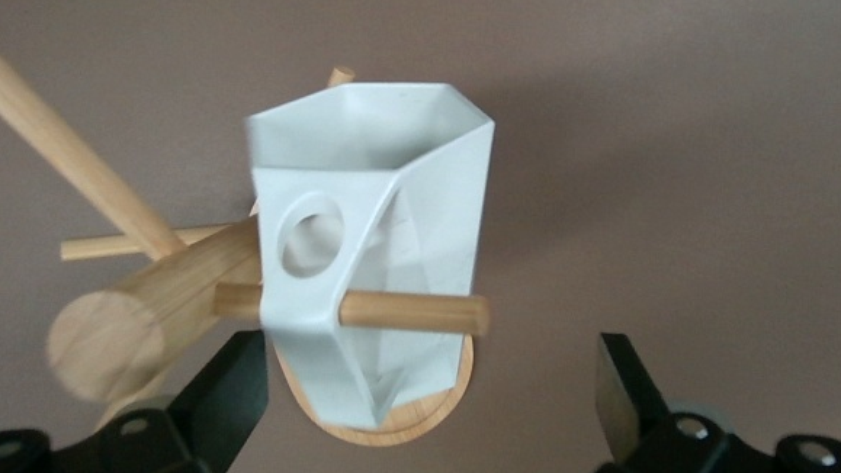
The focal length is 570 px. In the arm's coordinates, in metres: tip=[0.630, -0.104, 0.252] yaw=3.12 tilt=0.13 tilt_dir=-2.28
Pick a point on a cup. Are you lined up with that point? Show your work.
Cup: at (419, 192)
Going straight down, the gripper lands at: (430, 352)
Error right in the image: about -0.002 m
Error up in the image: about 0.052 m
Image right, in the arm's axes = (cos(yaw), sin(yaw)) = (cos(3.12), sin(3.12)) = (-1.000, 0.022)
Image up, in the arm's axes = (-sin(yaw), cos(yaw)) = (-0.022, -1.000)
Move = error right * image right + error up * image up = -0.002 * (-1.000, 0.022) + 0.052 * (-0.022, -1.000) = (0.001, -0.052) m
Target = tip + move = (0.630, -0.104) + (0.001, -0.052) = (0.631, -0.156) m
Distance to move = sqrt(0.001^2 + (-0.052)^2) = 0.052 m
Lined up (within 0.02 m)? 0.052 >= 0.02, so no
